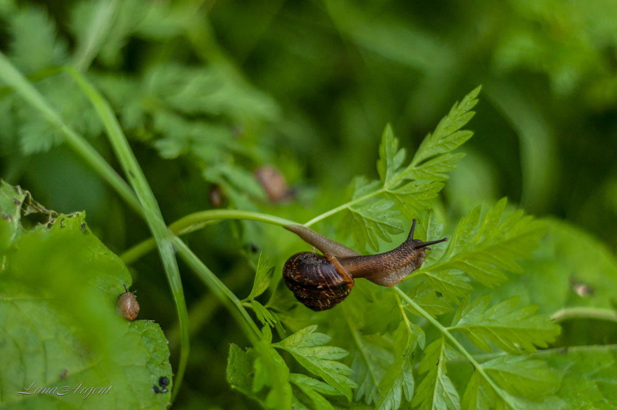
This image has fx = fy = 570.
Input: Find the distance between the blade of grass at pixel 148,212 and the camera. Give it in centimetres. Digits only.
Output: 16.7
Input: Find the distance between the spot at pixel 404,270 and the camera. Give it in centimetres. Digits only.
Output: 15.5
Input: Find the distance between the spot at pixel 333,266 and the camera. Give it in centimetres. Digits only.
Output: 15.3
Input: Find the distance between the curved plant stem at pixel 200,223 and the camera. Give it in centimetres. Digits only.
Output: 17.0
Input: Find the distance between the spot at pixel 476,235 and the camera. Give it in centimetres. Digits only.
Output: 14.6
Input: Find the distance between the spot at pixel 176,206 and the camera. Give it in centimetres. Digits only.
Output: 21.5
